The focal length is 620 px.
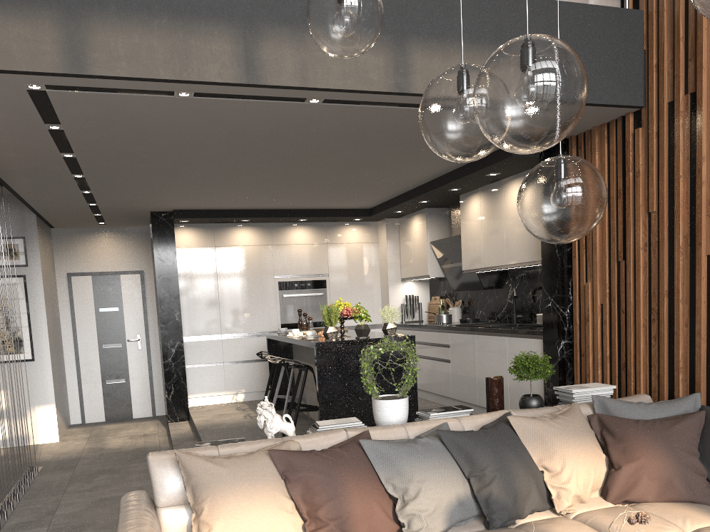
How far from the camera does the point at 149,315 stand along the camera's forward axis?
874cm

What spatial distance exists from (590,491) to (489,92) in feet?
8.01

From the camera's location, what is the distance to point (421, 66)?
3.83 m

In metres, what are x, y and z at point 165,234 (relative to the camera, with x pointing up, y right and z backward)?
(0.36, -2.24, -7.55)

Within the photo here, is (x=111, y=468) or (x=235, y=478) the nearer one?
(x=235, y=478)

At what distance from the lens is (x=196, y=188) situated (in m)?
6.28

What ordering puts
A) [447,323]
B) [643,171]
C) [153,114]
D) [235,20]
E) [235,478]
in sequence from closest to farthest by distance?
[235,478] < [235,20] < [153,114] < [643,171] < [447,323]

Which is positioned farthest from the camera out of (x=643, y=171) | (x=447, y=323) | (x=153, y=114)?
(x=447, y=323)

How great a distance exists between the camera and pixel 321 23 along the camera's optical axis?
1.56 metres

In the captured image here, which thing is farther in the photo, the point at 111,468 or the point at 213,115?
the point at 111,468

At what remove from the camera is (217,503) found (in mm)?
2551

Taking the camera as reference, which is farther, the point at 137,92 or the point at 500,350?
the point at 500,350

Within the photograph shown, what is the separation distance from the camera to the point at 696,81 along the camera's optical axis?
3.97 m

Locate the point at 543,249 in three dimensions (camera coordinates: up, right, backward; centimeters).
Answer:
(12, 152, -514)

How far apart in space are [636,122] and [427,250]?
3527mm

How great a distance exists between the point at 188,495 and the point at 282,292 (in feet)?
18.6

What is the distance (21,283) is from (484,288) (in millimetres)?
5280

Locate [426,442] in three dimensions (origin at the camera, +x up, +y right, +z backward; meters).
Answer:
(-0.87, 0.35, -2.99)

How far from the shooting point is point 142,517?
2505 millimetres

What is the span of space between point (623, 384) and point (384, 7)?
296 cm

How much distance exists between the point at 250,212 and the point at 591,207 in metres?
6.38

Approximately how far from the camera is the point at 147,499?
2.79 meters

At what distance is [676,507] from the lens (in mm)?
2894
